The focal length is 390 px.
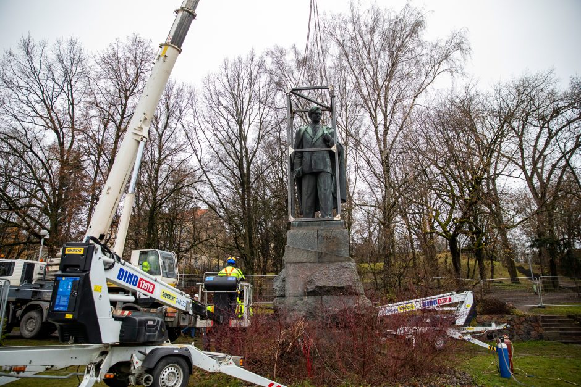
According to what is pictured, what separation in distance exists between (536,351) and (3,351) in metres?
13.9

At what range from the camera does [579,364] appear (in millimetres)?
9820

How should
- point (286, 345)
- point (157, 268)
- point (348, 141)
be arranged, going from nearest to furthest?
point (286, 345), point (157, 268), point (348, 141)

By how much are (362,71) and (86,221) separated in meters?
16.9

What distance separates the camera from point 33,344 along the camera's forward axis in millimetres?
10203

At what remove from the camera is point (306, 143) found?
27.0 feet

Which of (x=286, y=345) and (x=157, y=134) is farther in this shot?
(x=157, y=134)

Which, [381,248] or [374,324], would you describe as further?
[381,248]

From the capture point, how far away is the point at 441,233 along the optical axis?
22.1 m

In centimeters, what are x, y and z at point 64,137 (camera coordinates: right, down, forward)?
(-1227, -302, 2097)

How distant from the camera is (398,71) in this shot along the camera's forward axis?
71.3ft

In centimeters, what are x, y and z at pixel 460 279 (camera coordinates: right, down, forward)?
(734, 375, 1672)

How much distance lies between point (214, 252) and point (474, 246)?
2373 cm

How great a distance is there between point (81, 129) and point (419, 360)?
2015 cm

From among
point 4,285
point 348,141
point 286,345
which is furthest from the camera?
point 348,141

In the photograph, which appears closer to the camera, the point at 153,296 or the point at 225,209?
the point at 153,296

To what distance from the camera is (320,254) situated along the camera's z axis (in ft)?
23.4

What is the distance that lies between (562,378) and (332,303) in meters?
5.51

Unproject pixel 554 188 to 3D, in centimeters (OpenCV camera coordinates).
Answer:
(1702, -32, 2488)

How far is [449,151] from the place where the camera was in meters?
22.6

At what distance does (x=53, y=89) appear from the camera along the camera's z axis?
21.2 m

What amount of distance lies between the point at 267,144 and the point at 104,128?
11091 millimetres

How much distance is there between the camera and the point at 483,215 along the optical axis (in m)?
21.9
